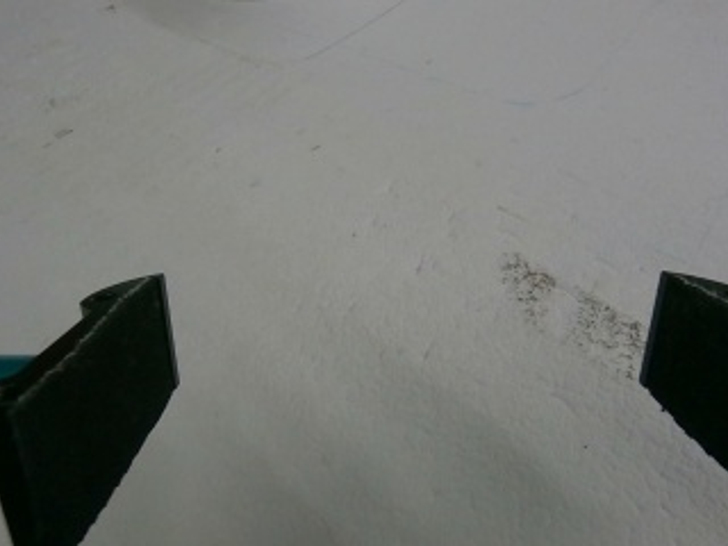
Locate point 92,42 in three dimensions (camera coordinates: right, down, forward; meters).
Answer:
(-0.167, -0.142, 0.299)

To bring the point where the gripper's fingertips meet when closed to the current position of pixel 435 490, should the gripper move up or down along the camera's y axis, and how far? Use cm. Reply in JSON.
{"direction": "down", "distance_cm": 4.9}

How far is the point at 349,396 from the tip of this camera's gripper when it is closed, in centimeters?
4.5

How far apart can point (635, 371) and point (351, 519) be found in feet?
0.298

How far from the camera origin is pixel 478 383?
0.145 meters

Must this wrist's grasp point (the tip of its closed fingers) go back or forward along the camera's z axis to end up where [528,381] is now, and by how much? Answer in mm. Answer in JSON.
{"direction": "forward", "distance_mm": 32}

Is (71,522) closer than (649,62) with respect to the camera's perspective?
Yes

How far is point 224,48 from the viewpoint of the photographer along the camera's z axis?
281 mm

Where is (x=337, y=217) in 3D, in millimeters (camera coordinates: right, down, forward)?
(-10, -21, 190)

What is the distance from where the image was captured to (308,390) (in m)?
0.146

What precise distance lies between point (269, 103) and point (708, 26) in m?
0.236

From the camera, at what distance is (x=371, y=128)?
224 millimetres

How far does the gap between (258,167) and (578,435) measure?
15.8cm

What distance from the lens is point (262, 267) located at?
0.177 metres

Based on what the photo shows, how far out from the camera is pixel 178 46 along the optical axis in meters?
0.287

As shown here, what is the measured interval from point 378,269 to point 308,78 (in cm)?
13.4

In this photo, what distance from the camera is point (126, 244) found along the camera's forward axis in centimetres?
18.8

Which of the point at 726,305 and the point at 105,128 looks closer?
the point at 726,305

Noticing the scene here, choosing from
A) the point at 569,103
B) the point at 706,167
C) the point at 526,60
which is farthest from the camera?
the point at 526,60

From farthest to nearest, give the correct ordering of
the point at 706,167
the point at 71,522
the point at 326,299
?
1. the point at 706,167
2. the point at 326,299
3. the point at 71,522

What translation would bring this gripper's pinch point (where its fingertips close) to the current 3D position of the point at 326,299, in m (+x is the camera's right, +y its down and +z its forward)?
(-0.019, 0.002, 0.054)

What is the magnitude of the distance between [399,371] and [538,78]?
0.173m

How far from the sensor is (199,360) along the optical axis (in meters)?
0.154

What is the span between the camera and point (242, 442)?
13.7 cm

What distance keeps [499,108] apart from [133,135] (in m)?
0.173

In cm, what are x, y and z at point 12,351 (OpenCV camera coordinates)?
(-11.6, 2.6, 16.0)

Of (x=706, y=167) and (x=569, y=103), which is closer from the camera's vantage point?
(x=706, y=167)
